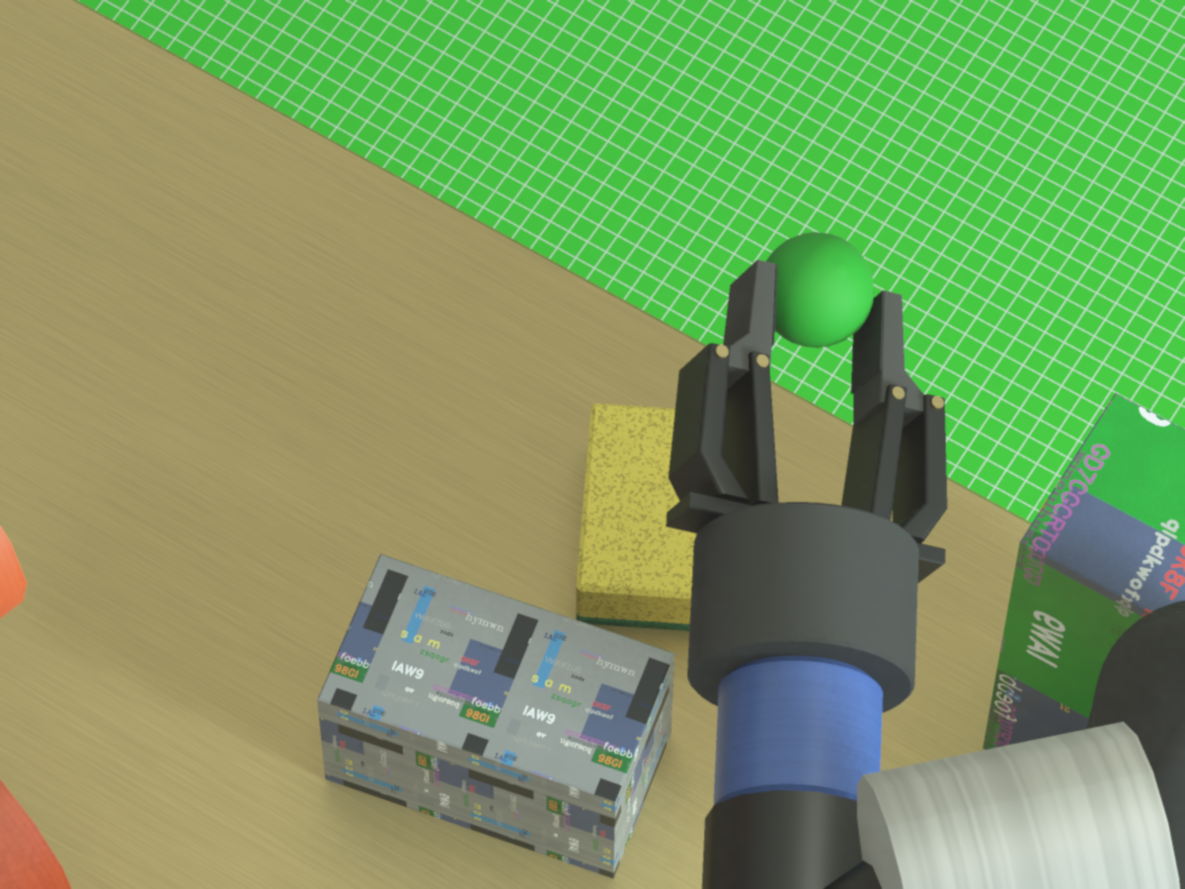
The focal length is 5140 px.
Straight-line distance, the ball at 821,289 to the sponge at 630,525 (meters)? 0.36 meters
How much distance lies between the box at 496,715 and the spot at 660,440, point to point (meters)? 0.17 meters
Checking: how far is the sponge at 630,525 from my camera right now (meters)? 2.10 meters
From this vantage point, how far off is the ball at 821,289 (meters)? 1.75 meters
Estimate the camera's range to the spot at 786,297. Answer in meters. 1.75 meters
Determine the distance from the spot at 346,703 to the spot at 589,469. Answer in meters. 0.16 meters
